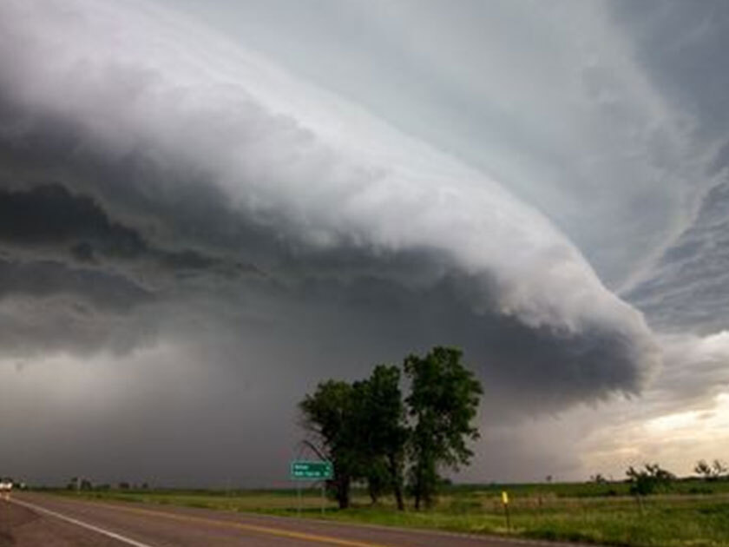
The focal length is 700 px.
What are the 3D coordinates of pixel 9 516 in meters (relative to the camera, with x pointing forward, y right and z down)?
(42.93, -22.57, 15.54)

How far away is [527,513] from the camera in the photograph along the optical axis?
4744cm

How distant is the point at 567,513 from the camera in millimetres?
44968

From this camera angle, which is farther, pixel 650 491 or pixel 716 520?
pixel 650 491

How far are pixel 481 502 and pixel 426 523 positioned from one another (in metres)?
43.3

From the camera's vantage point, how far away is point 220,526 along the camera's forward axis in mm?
28762

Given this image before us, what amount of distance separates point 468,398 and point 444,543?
46.3 meters

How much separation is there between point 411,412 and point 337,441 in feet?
34.7

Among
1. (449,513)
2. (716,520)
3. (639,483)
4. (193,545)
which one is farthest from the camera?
(639,483)

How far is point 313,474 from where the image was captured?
5255 centimetres

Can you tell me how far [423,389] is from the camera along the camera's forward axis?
66.3 m

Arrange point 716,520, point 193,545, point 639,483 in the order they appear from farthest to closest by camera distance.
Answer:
point 639,483 > point 716,520 > point 193,545

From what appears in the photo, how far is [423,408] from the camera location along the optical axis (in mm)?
66675

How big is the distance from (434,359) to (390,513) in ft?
80.0

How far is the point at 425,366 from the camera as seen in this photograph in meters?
67.0

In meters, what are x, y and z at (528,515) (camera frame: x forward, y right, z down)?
(43.61, 9.86, 14.77)

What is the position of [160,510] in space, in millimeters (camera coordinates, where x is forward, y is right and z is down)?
(49494, -14641, 17208)

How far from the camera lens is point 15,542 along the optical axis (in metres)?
23.6

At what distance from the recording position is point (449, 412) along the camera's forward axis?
6618 cm

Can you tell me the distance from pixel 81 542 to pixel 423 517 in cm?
2021

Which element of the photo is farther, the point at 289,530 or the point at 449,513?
the point at 449,513

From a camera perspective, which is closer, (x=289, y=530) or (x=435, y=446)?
(x=289, y=530)

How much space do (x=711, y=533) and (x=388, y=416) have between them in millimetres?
47481
